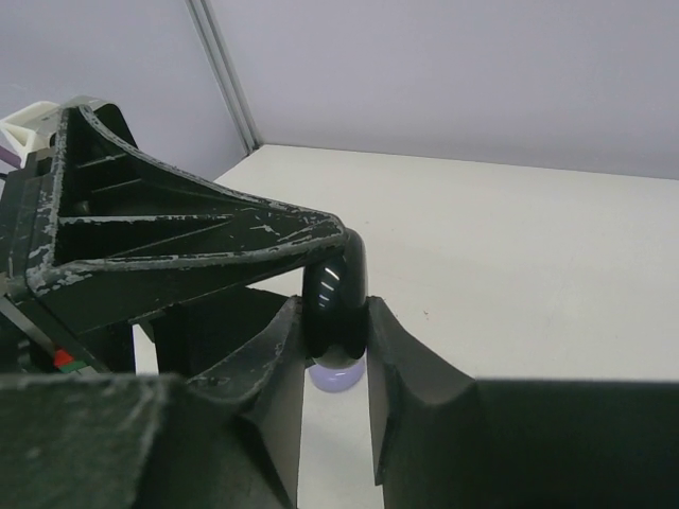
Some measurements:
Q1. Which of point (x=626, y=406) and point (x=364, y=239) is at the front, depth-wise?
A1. Point (x=626, y=406)

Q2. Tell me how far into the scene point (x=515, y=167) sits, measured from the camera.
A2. 0.555 meters

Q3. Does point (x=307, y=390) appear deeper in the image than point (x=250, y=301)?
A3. Yes

